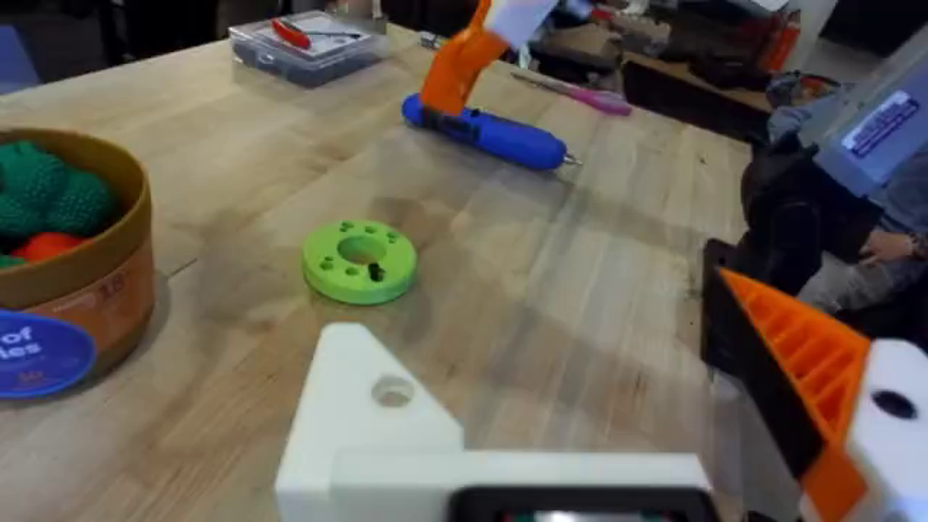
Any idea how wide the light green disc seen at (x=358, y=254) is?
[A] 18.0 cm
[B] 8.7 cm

[B] 8.7 cm

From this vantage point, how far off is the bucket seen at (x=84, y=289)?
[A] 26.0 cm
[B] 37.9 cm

[A] 26.0 cm

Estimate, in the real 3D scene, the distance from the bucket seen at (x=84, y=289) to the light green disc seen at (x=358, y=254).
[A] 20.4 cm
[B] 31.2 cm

[A] 20.4 cm

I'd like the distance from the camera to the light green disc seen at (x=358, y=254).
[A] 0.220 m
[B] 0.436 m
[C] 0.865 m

[B] 0.436 m

